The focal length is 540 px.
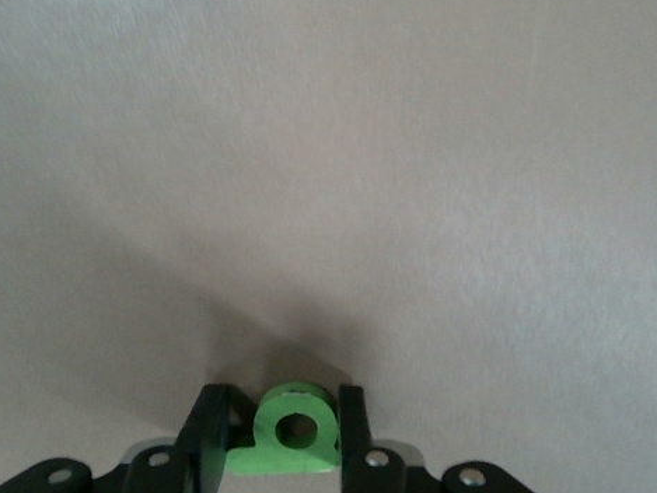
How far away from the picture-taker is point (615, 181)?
0.155m

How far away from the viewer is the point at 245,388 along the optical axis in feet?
0.520

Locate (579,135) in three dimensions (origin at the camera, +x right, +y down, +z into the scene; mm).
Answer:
(70, -31, 152)

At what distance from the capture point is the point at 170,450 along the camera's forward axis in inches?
4.74

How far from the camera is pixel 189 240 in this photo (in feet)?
0.495

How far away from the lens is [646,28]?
0.149 metres

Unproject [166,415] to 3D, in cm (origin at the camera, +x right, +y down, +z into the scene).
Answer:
(-4.8, 4.9, 15.8)

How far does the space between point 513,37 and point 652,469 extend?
137 mm

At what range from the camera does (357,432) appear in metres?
0.134

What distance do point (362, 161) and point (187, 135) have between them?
4.8cm

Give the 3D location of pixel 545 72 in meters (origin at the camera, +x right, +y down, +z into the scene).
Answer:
(0.060, -0.048, 0.149)

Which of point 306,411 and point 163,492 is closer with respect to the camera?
point 163,492

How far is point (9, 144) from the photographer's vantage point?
14.4 cm

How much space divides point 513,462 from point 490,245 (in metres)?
0.067

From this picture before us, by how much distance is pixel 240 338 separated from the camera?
0.156 m

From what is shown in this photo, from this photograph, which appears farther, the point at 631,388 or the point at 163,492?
the point at 631,388

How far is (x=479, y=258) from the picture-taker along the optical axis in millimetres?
156

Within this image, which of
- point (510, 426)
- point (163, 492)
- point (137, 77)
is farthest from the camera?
point (510, 426)

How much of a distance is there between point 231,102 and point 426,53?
0.055 meters

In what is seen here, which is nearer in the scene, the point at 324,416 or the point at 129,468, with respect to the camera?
the point at 129,468

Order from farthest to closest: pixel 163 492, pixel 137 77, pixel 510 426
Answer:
1. pixel 510 426
2. pixel 137 77
3. pixel 163 492

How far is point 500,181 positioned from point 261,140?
0.068m
